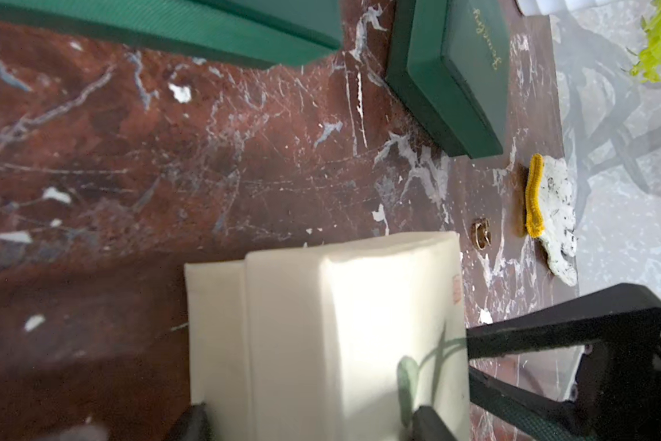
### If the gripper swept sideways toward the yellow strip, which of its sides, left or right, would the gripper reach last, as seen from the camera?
right

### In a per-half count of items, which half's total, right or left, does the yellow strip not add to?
left

